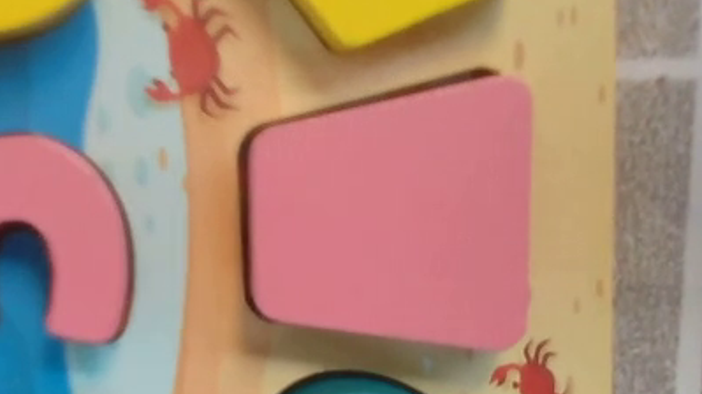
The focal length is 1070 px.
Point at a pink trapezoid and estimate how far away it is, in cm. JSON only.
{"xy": [387, 206], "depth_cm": 12.7}
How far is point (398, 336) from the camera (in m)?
0.130
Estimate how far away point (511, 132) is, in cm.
12.6
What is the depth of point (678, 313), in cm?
14.2
